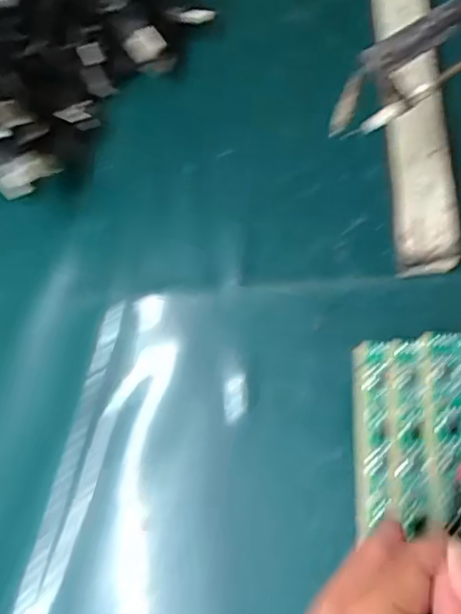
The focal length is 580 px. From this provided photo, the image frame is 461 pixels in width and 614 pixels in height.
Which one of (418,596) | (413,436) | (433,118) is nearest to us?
(418,596)

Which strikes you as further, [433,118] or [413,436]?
[433,118]

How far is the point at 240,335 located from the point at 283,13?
7.63 inches

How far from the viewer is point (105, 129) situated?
334mm

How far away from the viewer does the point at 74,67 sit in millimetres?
323

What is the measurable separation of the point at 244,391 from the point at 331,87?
0.173 m

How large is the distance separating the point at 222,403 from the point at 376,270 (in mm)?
98

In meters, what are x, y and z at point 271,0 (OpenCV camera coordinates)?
(0.026, -0.181, 0.340)

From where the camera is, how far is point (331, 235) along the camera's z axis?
0.292 metres

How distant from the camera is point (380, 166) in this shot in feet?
0.950

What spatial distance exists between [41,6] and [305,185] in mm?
161

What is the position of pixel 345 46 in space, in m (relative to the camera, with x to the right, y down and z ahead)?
(0.067, -0.150, 0.326)

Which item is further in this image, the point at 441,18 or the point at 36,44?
the point at 36,44

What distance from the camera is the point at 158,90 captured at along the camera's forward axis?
337 mm

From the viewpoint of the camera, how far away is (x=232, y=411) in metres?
0.269

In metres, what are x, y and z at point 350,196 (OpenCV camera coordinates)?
(0.063, -0.057, 0.294)

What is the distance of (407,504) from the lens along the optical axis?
9.40 inches

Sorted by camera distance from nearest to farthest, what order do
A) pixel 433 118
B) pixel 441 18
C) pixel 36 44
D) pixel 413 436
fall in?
1. pixel 441 18
2. pixel 413 436
3. pixel 433 118
4. pixel 36 44

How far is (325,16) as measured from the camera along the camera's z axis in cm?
33.3

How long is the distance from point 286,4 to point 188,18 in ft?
0.197

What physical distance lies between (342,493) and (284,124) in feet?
0.637

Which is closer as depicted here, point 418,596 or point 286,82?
point 418,596

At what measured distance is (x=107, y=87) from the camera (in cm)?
33.4
